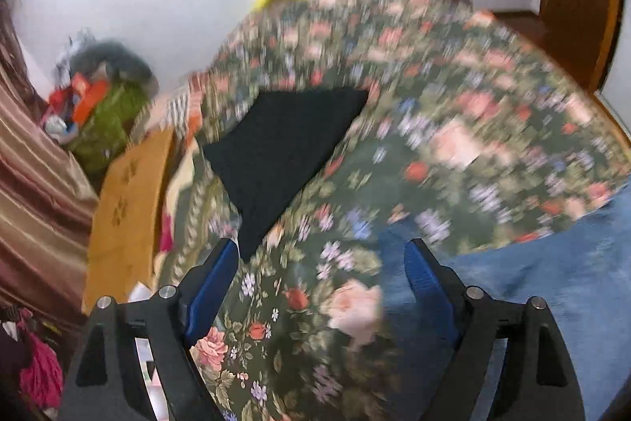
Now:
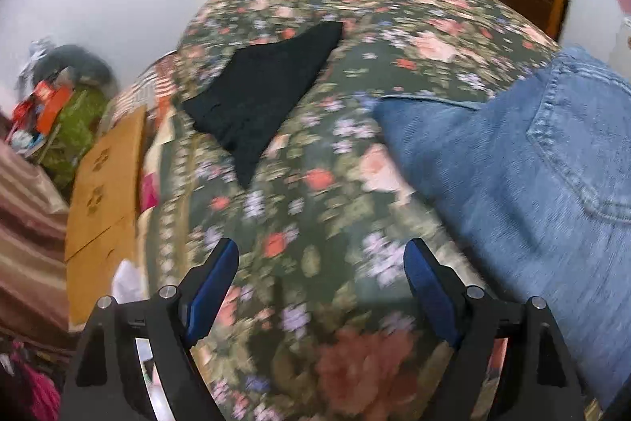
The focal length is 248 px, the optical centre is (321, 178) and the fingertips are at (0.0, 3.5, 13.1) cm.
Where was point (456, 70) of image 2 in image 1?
[472, 183]
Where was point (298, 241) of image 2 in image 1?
[272, 340]
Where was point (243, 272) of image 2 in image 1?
[232, 335]
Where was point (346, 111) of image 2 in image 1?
[335, 234]
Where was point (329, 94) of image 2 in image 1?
[327, 201]
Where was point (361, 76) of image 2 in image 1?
[362, 187]
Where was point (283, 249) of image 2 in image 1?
[262, 338]
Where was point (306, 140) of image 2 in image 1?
[292, 254]
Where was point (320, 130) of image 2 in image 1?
[306, 247]
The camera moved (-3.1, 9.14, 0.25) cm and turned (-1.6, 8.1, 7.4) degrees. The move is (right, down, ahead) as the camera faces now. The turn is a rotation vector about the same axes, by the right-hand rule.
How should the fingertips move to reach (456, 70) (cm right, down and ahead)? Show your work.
In image 1: (472, 183)
Lens distortion: too large to triangulate
Depth by eye ≈ 20.7 cm
Right of the camera ≈ 13.7 cm
Down from the camera ≈ -10.9 cm
Offset = (right, down, depth) - fingertips = (13.7, -10.9, 20.7) - (0.0, 3.5, 13.1) = (13.7, -14.4, 7.6) cm
Between the fingers? no
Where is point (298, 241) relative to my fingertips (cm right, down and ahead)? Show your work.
In image 1: (272, 340)
Lens distortion: too large to triangulate
Depth by eye ≈ 16.8 cm
Right of the camera = (x - centre x) * depth / focal length = (298 - 321) * 16.8 / 248 = -1.6 cm
Down from the camera = (y - centre y) * depth / focal length = (241 - 178) * 16.8 / 248 = 4.3 cm
Offset = (right, down, depth) - fingertips = (-1.6, 4.3, 16.8) - (0.0, 3.5, 13.1) = (-1.6, 0.8, 3.7) cm
Between the fingers? no
